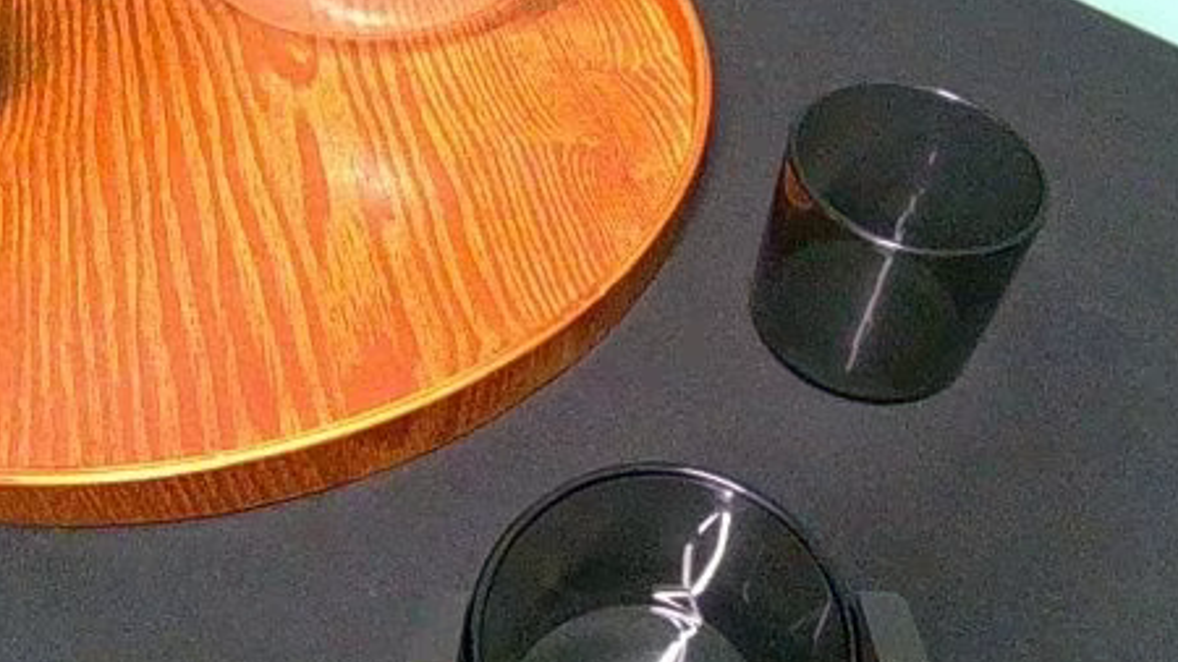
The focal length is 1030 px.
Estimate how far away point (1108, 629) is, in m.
0.24
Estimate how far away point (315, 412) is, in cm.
25.5
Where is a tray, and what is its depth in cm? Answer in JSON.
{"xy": [234, 262], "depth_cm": 28.6}
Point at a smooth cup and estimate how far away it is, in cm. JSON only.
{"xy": [909, 205], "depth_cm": 29.7}
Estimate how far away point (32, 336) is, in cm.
26.5
